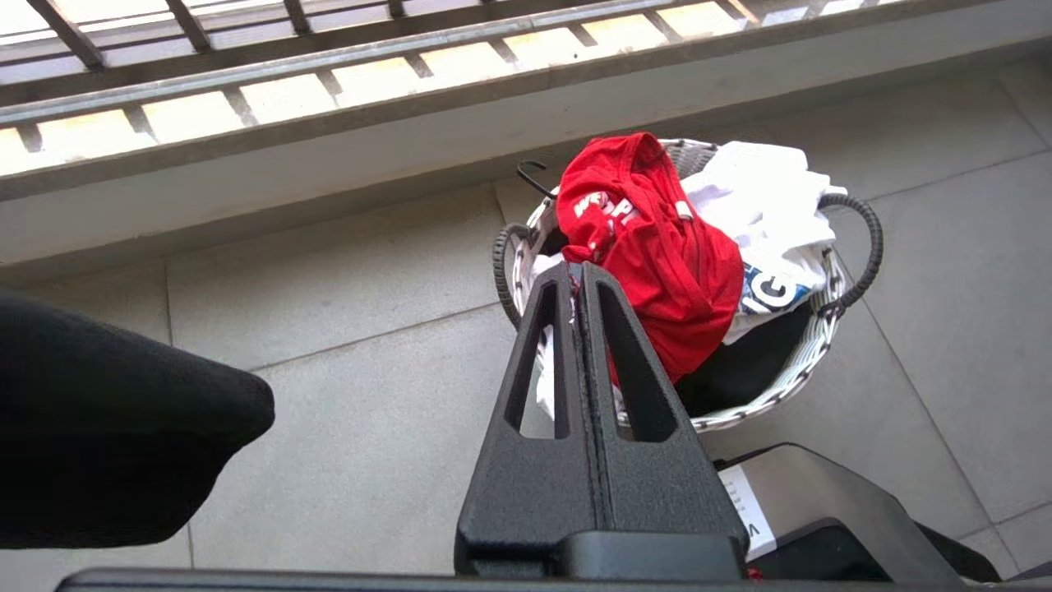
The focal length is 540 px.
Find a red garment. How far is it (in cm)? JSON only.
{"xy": [670, 256], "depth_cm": 50.7}
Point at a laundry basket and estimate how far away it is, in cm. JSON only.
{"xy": [535, 237], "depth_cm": 62.2}
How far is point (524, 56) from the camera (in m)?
0.771
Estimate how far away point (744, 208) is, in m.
0.613
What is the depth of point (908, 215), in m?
1.023
